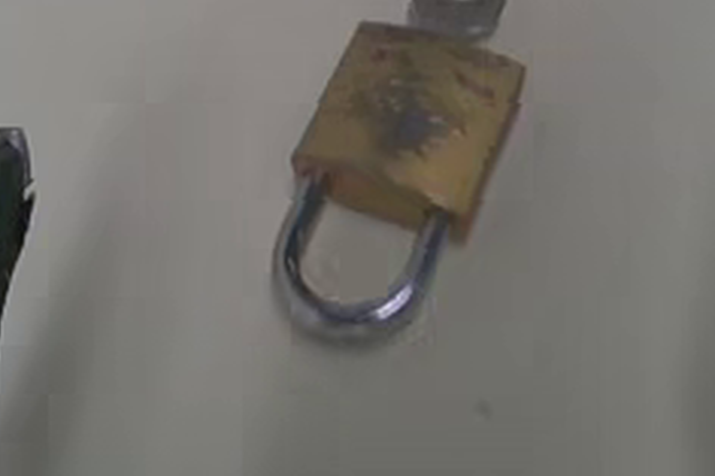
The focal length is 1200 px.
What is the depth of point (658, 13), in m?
0.166
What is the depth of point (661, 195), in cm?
15.0
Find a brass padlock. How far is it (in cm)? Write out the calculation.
Pixel: (404, 144)
Edge pixels: (312, 116), (485, 182)
Apparent span = √((485 - 312)² + (182 - 116)²) = 185 px
Actual span ≈ 2.4 cm
Depth = focal length · actual span / apparent span = 1200 · 2.4 / 185 = 15.6 cm
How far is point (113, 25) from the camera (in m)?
0.180
